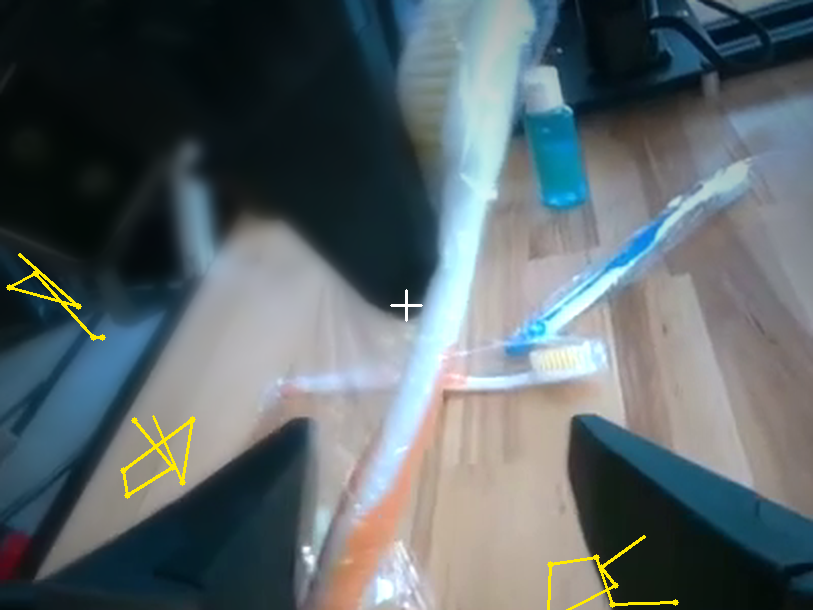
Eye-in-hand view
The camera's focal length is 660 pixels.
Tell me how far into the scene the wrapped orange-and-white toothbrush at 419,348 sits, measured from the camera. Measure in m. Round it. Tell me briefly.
Roughly 0.09 metres.
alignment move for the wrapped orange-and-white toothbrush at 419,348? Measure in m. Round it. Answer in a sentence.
Translate 0.01 metres left and 0.02 metres up.
